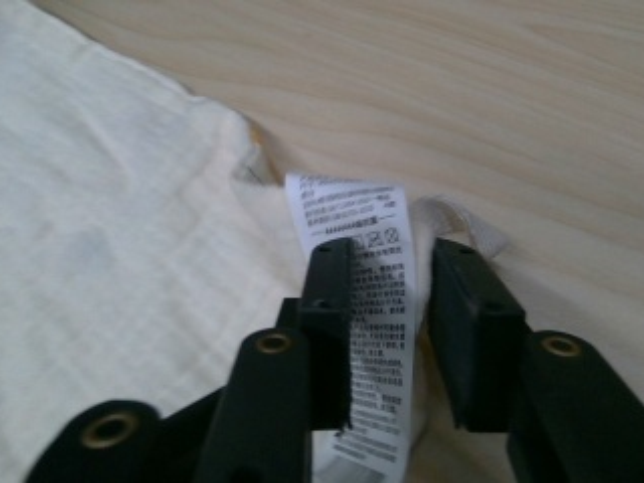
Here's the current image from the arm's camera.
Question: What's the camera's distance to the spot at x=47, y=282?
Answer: 0.163 m

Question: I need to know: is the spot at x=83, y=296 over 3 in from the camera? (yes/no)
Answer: yes

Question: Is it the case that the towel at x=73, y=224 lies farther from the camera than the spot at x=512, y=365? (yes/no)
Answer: yes

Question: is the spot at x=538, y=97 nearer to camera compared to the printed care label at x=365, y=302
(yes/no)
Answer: no

